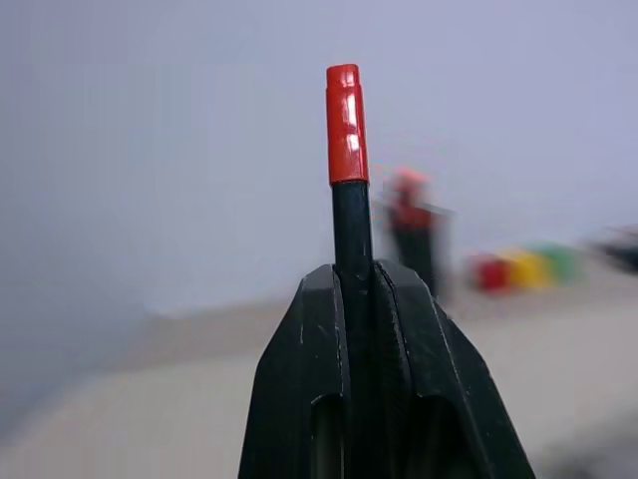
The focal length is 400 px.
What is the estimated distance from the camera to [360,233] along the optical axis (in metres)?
0.102

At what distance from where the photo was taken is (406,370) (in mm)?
62

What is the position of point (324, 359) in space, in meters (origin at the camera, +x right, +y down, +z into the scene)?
(0.001, 0.020, 0.065)

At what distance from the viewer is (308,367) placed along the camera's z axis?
0.064 meters

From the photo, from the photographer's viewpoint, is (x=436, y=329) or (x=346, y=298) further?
(x=346, y=298)

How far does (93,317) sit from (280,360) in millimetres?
869

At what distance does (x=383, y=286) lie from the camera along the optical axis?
81mm

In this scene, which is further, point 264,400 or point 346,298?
point 346,298

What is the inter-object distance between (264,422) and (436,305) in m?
0.038

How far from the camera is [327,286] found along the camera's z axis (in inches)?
3.40

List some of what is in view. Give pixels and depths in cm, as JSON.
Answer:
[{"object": "slim black marker", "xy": [348, 150], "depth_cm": 10.9}]

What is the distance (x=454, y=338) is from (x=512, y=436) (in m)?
0.017

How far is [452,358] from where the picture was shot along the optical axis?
0.211 feet

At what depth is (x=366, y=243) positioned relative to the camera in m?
0.101

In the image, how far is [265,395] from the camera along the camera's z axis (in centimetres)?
6.2

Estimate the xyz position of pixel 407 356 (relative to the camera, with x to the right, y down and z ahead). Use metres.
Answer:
(0.014, 0.019, 0.064)
